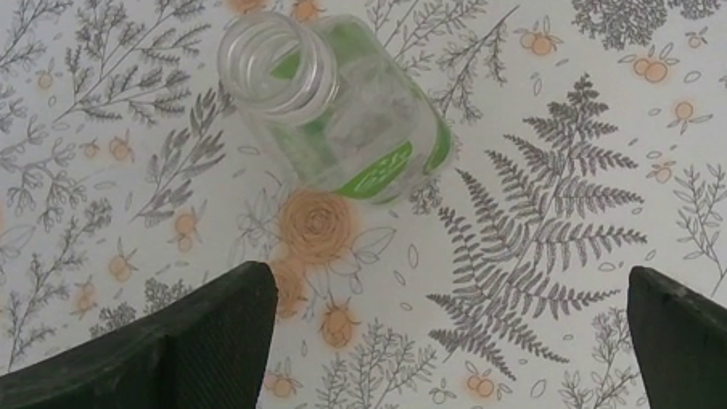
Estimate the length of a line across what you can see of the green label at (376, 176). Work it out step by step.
Real size: about 3.3 cm
Endpoints: (349, 197), (412, 150)
Size in the image = sqrt((412 - 349)^2 + (197 - 150)^2) = 79 px
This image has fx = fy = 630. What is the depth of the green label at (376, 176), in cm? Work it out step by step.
Depth = focal length * real size / size in the image = 630 * 3.3 / 79 = 26.3 cm
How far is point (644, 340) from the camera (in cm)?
14.3
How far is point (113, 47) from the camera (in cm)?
37.3
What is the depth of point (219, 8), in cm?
36.4
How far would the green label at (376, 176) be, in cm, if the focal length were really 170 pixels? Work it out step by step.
Depth = focal length * real size / size in the image = 170 * 3.3 / 79 = 7.1 cm
